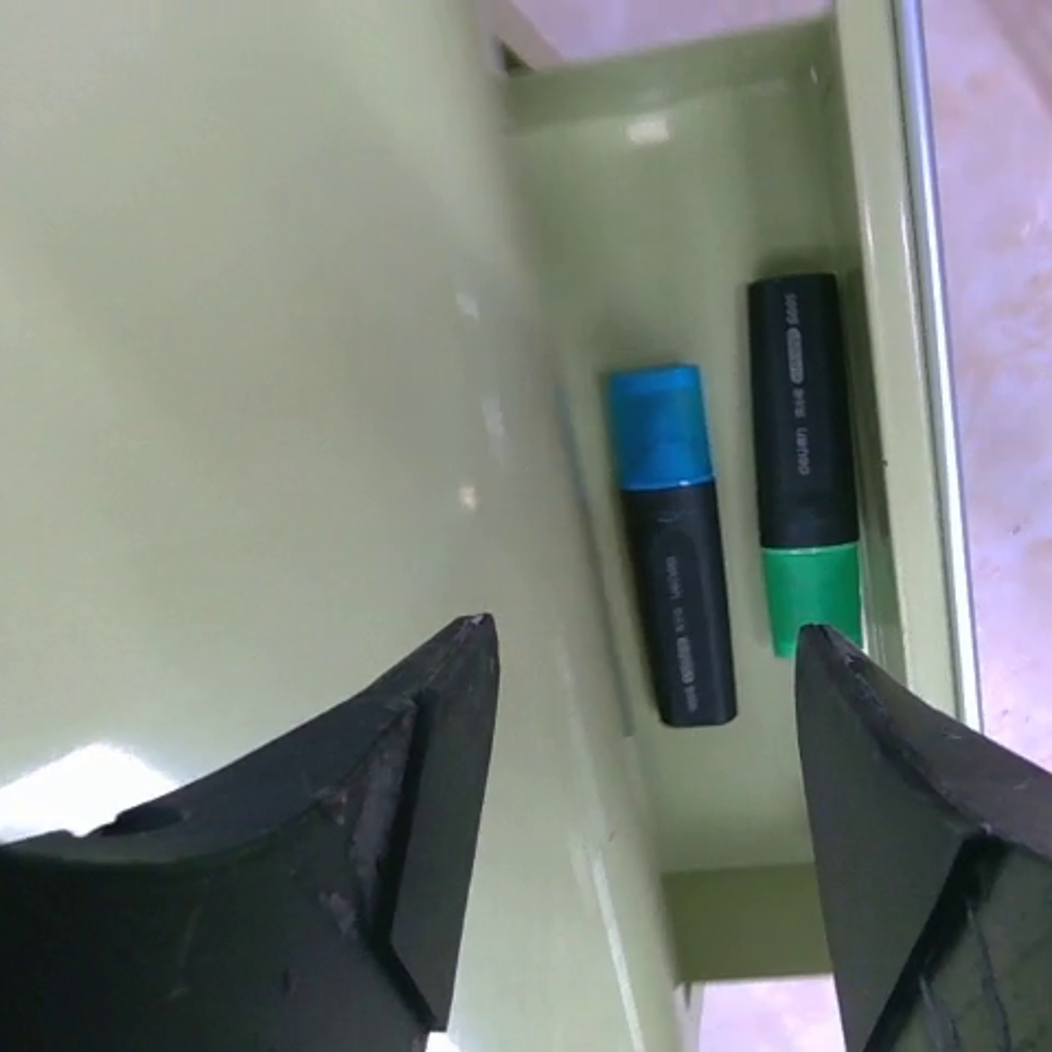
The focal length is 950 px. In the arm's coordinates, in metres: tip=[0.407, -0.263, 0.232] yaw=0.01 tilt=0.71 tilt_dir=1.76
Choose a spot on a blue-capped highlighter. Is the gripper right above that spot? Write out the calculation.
Blue-capped highlighter: at (658, 443)
Where the gripper would land: (699, 522)
Gap right in the picture ≈ -0.011 m
Gap up in the picture ≈ 0.022 m
Picture right, in the arm's axes = (cos(yaw), sin(yaw)) = (cos(0.01), sin(0.01)) = (1.000, 0.010)
Picture up, in the arm's axes = (-sin(yaw), cos(yaw)) = (-0.010, 1.000)
Move = gap right × picture right + gap up × picture up = -0.011 × (1.000, 0.010) + 0.022 × (-0.010, 1.000) = (-0.011, 0.022) m
New position = tip + move = (0.407, -0.263) + (-0.011, 0.022) = (0.396, -0.241) m
Distance to move = √((-0.011)² + 0.022²) = 0.025 m
Lined up (within 0.02 m)? 0.025 ≥ 0.02, so no
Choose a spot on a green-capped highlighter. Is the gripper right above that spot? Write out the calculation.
Green-capped highlighter: at (798, 362)
Where the gripper would land: (699, 522)
Gap right in the picture ≈ 0.026 m
Gap up in the picture ≈ 0.045 m
Picture right, in the arm's axes = (cos(yaw), sin(yaw)) = (cos(0.01), sin(0.01)) = (1.000, 0.010)
Picture up, in the arm's axes = (-sin(yaw), cos(yaw)) = (-0.010, 1.000)
Move = gap right × picture right + gap up × picture up = 0.026 × (1.000, 0.010) + 0.045 × (-0.010, 1.000) = (0.026, 0.045) m
New position = tip + move = (0.407, -0.263) + (0.026, 0.045) = (0.433, -0.218) m
Distance to move = √(0.026² + 0.045²) = 0.052 m
Lined up (within 0.02 m)? 0.052 ≥ 0.02, so no
